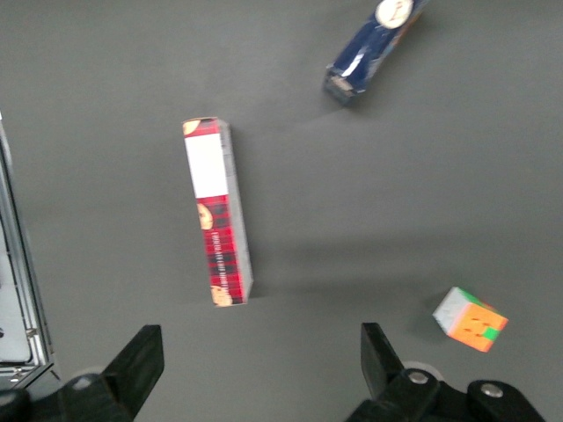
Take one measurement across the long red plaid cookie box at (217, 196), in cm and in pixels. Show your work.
Physical span ≈ 23.1 cm
Edge pixels: (204, 118), (235, 304)
Apparent span = √((235 - 204)² + (304 - 118)²) = 189 px
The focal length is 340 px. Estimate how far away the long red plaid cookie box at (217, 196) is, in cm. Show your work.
Depth = focal length · physical span / apparent span = 340 · 23.1 / 189 = 41.6 cm
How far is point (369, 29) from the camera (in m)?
0.346
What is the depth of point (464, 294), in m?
0.477
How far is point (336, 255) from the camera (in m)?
0.509
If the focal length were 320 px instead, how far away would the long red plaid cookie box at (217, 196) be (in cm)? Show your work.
Depth = focal length · physical span / apparent span = 320 · 23.1 / 189 = 39.1 cm
